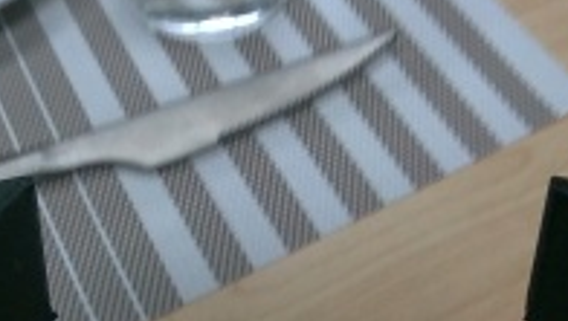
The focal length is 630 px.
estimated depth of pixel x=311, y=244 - 0.188 m.
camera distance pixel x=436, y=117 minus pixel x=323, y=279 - 0.031 m.
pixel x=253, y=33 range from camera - 0.230 m.
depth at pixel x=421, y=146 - 0.208 m.
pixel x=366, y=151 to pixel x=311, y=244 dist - 0.037 m.
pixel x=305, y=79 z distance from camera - 0.215 m.
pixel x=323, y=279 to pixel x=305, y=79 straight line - 0.069 m.
